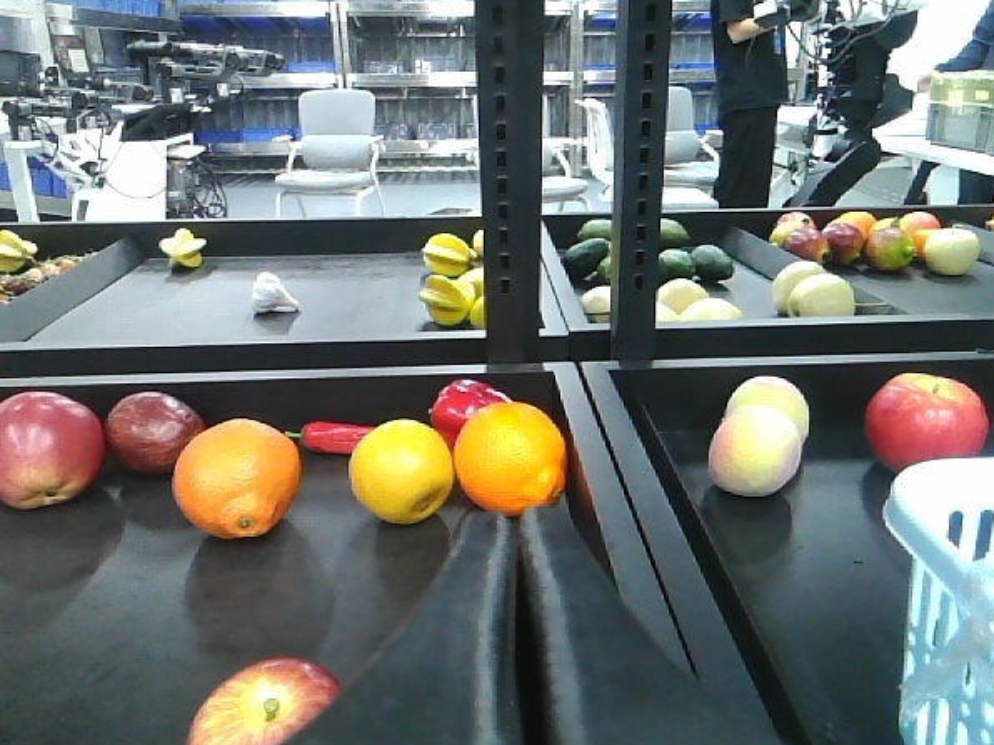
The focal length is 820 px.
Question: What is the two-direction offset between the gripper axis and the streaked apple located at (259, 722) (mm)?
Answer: Go 115 mm to the left and 224 mm down.

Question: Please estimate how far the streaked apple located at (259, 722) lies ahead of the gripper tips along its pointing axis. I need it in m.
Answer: 0.194 m forward.

